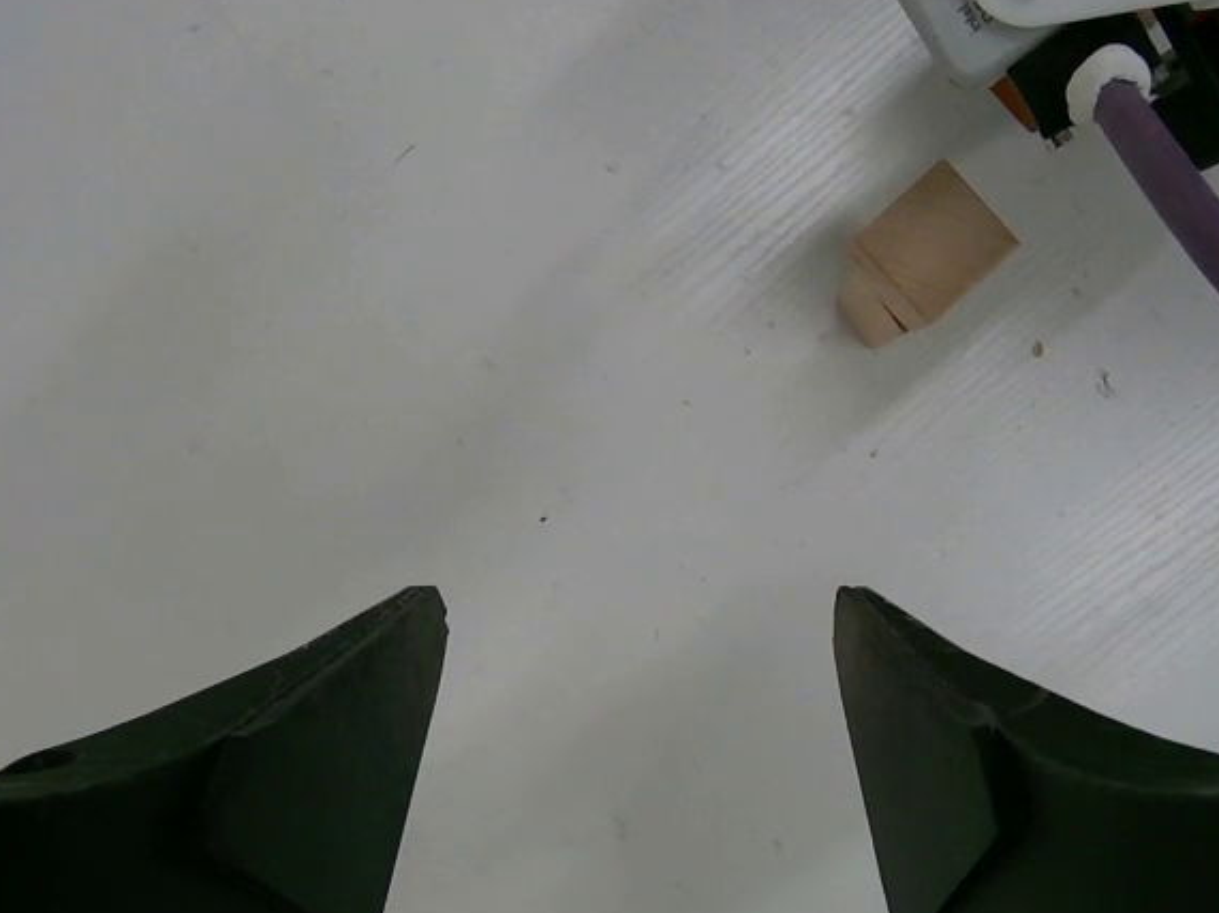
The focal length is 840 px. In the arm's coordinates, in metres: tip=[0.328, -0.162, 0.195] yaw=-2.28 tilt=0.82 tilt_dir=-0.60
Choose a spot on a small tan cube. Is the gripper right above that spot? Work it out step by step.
Small tan cube: pixel (937, 242)
Going straight down, the gripper lands at: (706, 519)
Gap right in the image ≈ 0.066 m
Gap up in the image ≈ 0.079 m
Image right, in the arm's axes = (cos(yaw), sin(yaw)) = (cos(-2.28), sin(-2.28)) = (-0.651, -0.759)
Image up, in the arm's axes = (-sin(yaw), cos(yaw)) = (0.759, -0.651)
Move = gap right * image right + gap up * image up = 0.066 * (-0.651, -0.759) + 0.079 * (0.759, -0.651) = (0.017, -0.102) m
New position = tip + move = (0.328, -0.162) + (0.017, -0.102) = (0.345, -0.264) m
Distance to move = sqrt(0.017^2 + (-0.102)^2) = 0.103 m
Lined up (within 0.02 m)? 0.103 >= 0.02, so no
